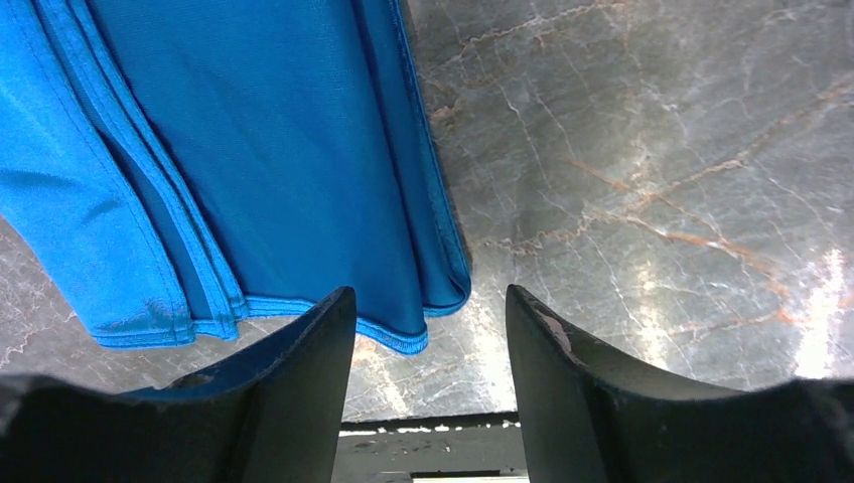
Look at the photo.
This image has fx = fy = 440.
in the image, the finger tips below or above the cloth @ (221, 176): Below.
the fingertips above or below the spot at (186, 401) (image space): Above.
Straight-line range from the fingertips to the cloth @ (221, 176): 0.081 m.
